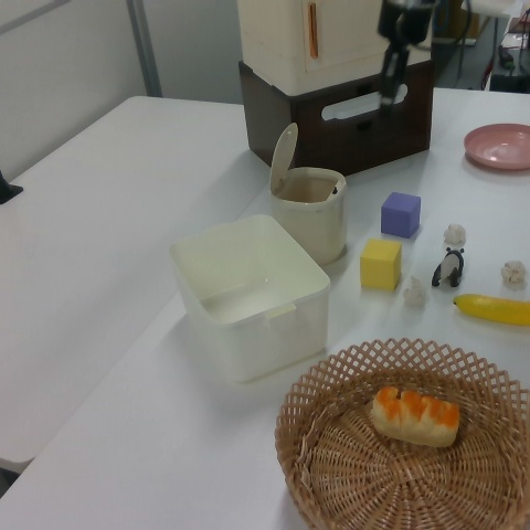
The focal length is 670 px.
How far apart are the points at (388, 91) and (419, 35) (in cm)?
9.3
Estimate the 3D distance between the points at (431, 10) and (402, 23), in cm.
5.2
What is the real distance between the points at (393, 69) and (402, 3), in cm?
8.9
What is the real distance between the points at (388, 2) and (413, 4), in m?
0.046
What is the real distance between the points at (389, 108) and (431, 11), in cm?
15.7
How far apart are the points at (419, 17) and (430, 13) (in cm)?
2.1
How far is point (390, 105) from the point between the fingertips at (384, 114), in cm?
2.2
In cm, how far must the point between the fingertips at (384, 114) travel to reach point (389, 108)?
2.3
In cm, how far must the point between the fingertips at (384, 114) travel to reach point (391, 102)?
2.7
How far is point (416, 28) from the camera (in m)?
0.960
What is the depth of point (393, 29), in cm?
96.4
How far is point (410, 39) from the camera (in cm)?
96.9
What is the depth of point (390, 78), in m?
0.983
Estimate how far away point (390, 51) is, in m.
0.981
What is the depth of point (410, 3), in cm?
93.2
